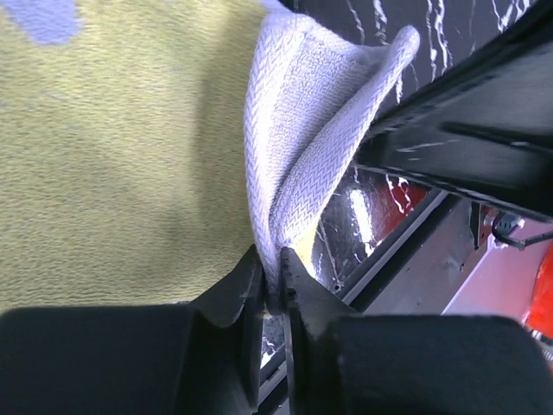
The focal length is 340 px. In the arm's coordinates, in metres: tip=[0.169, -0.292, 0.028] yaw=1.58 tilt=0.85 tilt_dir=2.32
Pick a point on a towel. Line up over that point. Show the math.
Towel: at (317, 86)
Where the gripper would land: (255, 244)
Offset right in the picture ≈ 0.024 m
Offset up in the picture ≈ 0.071 m
Picture right, in the arm's axes = (cos(yaw), sin(yaw)) = (cos(1.58), sin(1.58)) = (-0.009, 1.000)
Picture up, in the arm's axes = (-sin(yaw), cos(yaw)) = (-1.000, -0.009)
Move = offset right × picture right + offset up × picture up = 0.024 × (-0.009, 1.000) + 0.071 × (-1.000, -0.009) = (-0.071, 0.023) m
Goal = tip + move = (0.169, -0.292) + (-0.071, 0.023) = (0.098, -0.269) m
Distance to move = √((-0.071)² + 0.023²) = 0.075 m
Lined up before the move (within 0.02 m)? 0.075 ≥ 0.02, so no
